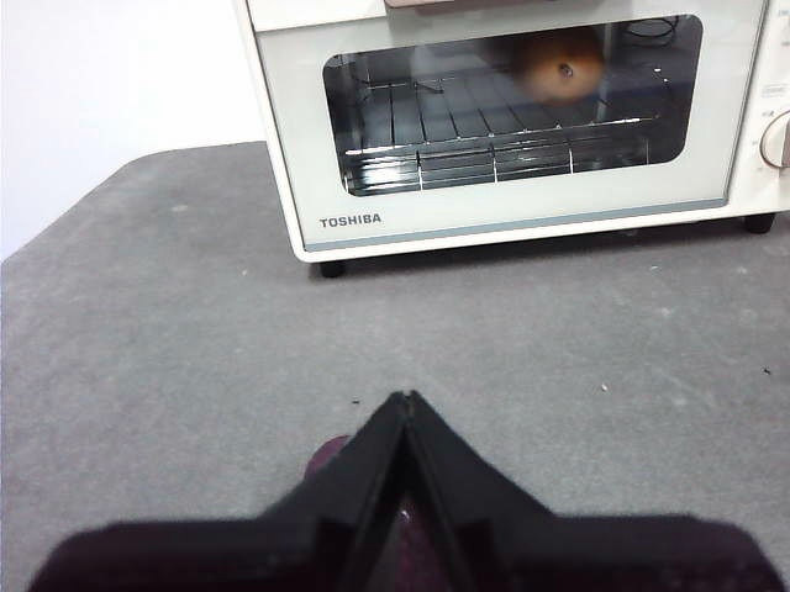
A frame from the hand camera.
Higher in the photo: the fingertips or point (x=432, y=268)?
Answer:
point (x=432, y=268)
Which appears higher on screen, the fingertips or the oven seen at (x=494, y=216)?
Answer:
the oven seen at (x=494, y=216)
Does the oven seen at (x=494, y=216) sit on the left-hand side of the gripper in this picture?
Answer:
no
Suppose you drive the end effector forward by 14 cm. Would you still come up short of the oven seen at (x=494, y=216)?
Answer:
yes
